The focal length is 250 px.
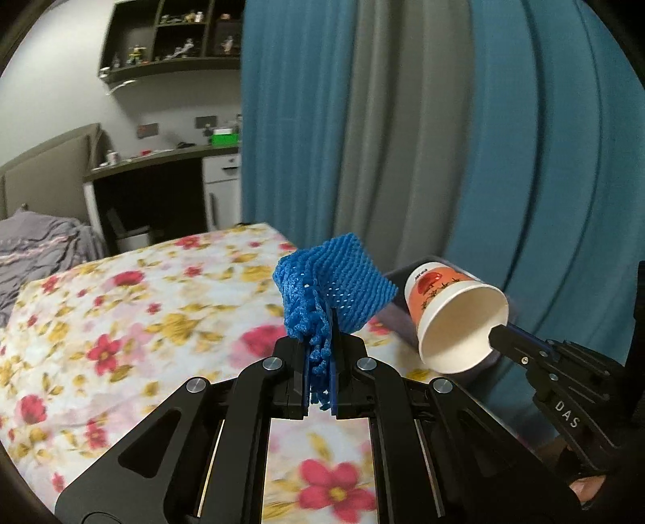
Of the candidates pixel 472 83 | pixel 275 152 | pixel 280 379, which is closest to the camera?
pixel 280 379

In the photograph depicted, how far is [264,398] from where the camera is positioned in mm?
64

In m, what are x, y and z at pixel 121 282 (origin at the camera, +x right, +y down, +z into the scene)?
(-0.404, 0.053, 0.378)

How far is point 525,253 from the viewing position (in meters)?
0.332

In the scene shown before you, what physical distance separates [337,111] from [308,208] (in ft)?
1.040

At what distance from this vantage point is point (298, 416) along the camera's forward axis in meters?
0.066

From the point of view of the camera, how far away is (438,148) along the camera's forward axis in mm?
396

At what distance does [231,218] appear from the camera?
4.527 feet

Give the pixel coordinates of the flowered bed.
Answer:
(120, 322)

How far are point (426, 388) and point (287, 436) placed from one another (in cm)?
20.4

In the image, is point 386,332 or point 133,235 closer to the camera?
point 386,332

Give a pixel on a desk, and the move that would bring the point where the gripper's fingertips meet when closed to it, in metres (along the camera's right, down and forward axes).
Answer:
(161, 161), offset (-0.830, -0.538, 0.891)

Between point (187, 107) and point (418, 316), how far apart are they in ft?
6.297

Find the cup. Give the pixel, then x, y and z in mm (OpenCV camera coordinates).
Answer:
[455,318], at (98, 44, 154)

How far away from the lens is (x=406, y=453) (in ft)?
0.141

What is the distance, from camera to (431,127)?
0.385m

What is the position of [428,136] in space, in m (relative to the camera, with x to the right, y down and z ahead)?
(0.209, -0.230, 0.394)

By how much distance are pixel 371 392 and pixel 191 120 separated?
6.370 ft

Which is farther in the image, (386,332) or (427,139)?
(427,139)

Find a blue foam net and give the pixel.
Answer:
(331, 288)

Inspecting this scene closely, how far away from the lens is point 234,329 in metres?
0.327
